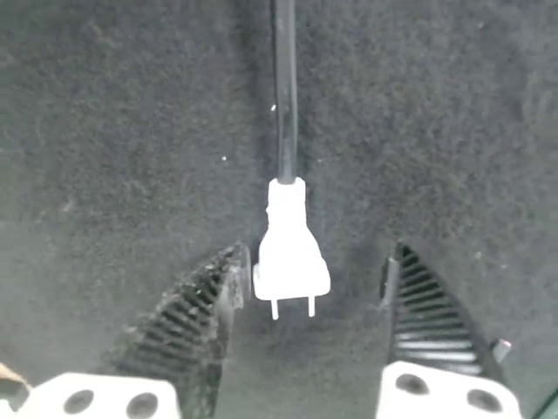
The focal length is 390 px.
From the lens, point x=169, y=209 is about 122 mm away.
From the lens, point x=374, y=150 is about 117 mm away.
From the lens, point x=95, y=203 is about 120 mm away.
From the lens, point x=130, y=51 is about 101 mm away.
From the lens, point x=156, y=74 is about 104 mm away.
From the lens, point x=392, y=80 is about 109 mm away.
